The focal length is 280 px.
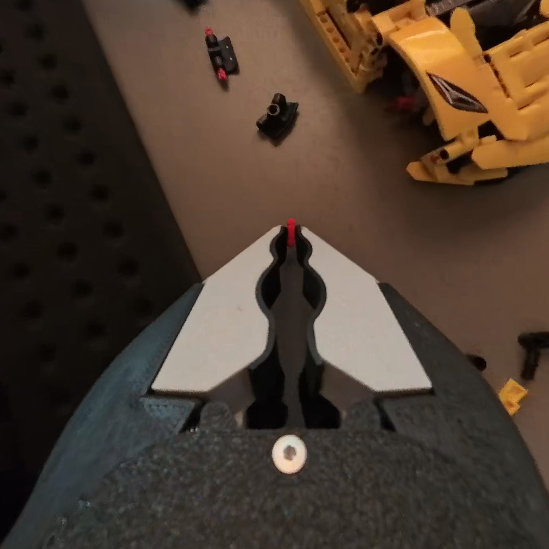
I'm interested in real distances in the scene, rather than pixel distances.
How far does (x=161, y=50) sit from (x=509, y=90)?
201 mm

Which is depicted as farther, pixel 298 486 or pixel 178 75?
pixel 178 75

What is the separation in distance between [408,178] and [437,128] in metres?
0.038

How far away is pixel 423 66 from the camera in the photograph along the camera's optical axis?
114mm

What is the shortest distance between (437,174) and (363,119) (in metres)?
0.060

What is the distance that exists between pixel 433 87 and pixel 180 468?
15.6cm

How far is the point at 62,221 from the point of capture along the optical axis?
0.492 ft

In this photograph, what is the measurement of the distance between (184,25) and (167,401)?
22.7cm

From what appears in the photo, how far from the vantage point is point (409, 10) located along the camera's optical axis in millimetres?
124

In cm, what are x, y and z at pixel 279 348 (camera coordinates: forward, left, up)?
(15.4, -0.4, -3.8)

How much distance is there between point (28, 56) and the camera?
16.3 cm

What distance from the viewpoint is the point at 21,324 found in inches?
5.70

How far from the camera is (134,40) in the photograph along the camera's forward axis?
18.3 centimetres

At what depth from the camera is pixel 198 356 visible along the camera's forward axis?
7.4 centimetres

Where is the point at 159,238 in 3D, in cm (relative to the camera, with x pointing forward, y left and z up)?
(15.1, 5.9, 2.0)

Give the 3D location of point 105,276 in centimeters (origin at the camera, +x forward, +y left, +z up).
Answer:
(14.5, 8.1, 0.0)

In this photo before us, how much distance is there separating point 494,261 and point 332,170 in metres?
0.105

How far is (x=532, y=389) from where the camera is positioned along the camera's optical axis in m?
0.140

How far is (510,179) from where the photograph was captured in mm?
154

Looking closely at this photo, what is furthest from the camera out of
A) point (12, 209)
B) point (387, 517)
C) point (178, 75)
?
point (178, 75)

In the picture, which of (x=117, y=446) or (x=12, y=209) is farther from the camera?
(x=12, y=209)

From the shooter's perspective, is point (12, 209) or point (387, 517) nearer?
point (387, 517)

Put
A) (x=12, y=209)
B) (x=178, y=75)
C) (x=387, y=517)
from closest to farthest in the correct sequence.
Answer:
(x=387, y=517) < (x=12, y=209) < (x=178, y=75)
